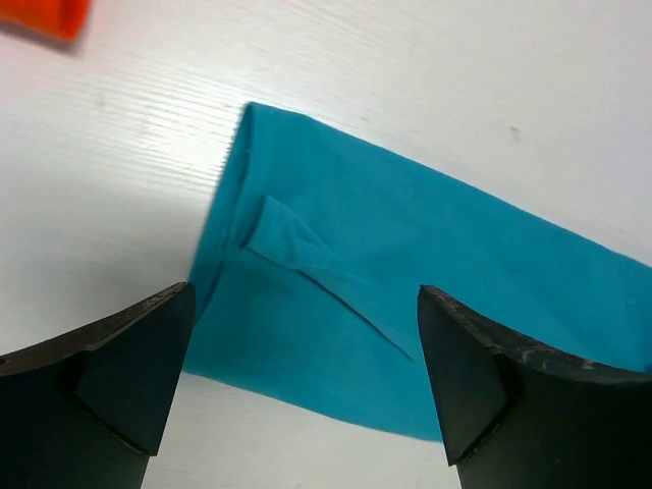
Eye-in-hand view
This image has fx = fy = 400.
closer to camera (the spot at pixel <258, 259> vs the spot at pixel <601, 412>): the spot at pixel <601, 412>
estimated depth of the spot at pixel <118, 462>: 9.6 cm
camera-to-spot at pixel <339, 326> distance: 28.5 cm
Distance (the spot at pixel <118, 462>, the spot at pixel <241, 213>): 17.4 cm
